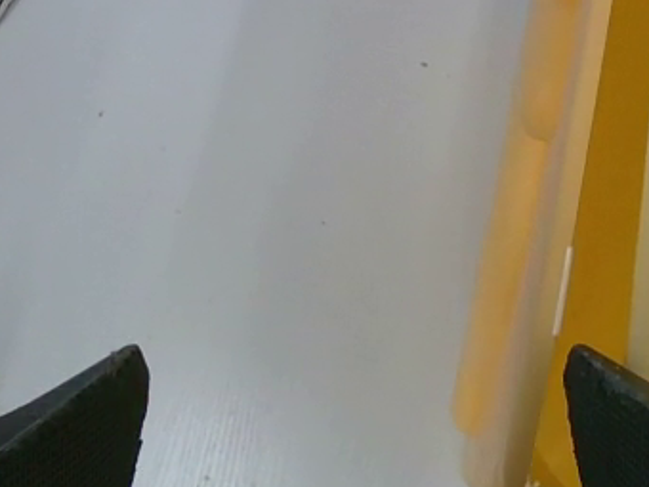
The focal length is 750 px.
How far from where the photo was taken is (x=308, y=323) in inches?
20.66

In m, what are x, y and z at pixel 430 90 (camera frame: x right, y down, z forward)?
(0.081, -0.116, 0.563)

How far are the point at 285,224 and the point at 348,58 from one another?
142mm

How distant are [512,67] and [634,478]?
49.3 cm

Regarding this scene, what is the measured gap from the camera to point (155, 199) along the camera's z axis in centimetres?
57.0

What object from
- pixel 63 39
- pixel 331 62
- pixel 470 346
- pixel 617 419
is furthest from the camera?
pixel 63 39

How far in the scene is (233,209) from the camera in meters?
0.559

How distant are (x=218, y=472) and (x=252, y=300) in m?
0.120

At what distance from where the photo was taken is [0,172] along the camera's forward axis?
0.597 m

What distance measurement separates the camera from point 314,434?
502mm

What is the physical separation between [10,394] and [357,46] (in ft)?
1.200

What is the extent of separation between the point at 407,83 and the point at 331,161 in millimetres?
85

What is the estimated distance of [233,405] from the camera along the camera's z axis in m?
0.516

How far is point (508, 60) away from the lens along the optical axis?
22.08 inches

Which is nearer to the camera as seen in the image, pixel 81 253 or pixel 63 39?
pixel 81 253

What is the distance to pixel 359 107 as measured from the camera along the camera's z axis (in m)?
0.567

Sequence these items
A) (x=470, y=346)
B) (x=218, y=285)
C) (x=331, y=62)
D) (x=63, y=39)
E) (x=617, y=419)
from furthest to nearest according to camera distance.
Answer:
(x=63, y=39) > (x=331, y=62) > (x=218, y=285) > (x=470, y=346) > (x=617, y=419)

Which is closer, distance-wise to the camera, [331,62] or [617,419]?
[617,419]

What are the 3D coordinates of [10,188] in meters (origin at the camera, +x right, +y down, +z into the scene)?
(-0.245, -0.043, 0.592)

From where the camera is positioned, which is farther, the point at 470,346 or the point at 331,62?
the point at 331,62

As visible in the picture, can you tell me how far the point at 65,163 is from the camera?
59.1 cm

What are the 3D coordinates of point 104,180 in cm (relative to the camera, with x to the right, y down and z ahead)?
(-16.9, -4.8, 58.2)

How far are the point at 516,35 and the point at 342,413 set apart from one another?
312 millimetres
